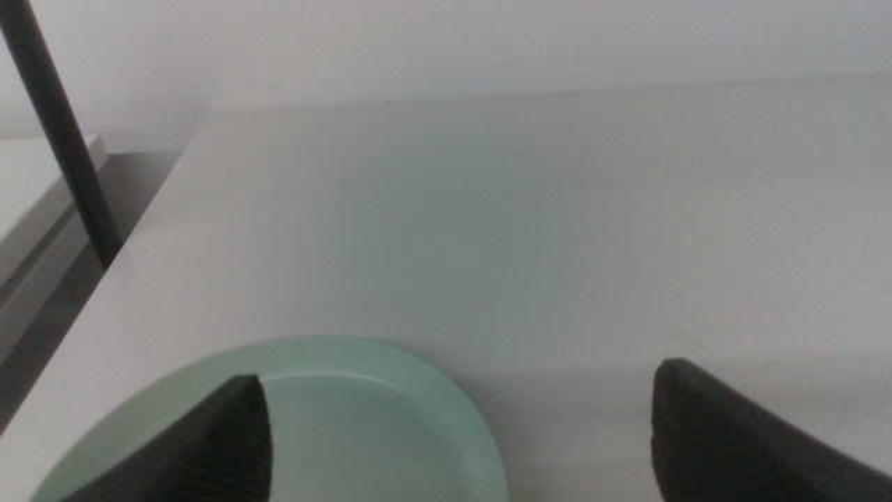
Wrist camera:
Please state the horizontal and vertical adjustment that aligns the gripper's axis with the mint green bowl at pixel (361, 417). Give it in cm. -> 4.3 left, 10.5 down
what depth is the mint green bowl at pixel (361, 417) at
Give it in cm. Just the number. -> 29.4
